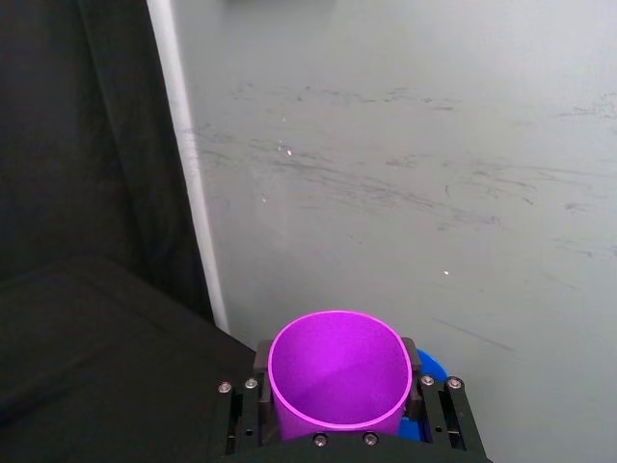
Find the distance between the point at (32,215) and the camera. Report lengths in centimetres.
about 68.9 centimetres
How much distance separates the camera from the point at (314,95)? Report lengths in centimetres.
about 61.7 centimetres
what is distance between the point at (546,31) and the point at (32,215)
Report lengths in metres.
about 0.827 metres
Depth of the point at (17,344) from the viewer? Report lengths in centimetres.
about 51.7 centimetres
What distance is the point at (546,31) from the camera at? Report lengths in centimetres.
about 38.6 centimetres
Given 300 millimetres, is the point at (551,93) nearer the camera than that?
no
